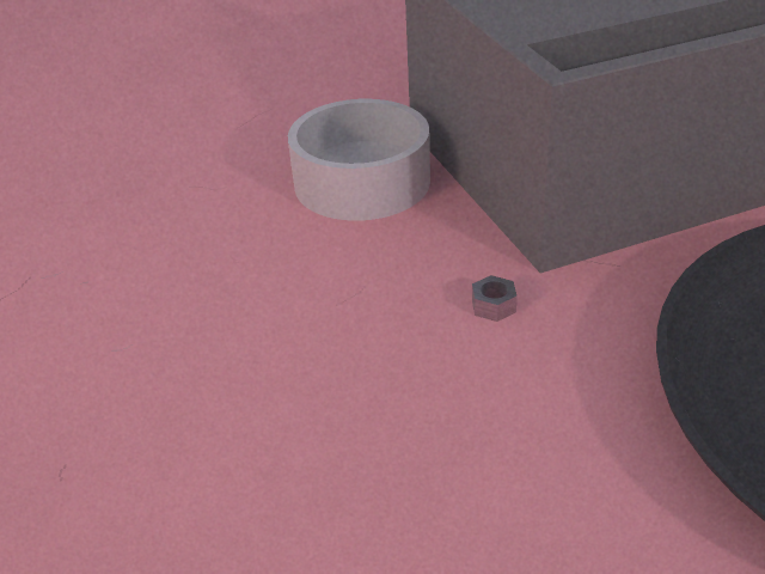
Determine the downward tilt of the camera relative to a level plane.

About 38 deg

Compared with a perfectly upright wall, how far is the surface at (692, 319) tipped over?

About 57 deg

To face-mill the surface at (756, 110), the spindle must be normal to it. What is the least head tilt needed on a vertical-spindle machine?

About 90 deg

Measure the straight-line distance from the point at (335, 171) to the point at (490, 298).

About 3 inches

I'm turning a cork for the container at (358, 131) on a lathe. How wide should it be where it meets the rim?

About 2 inches

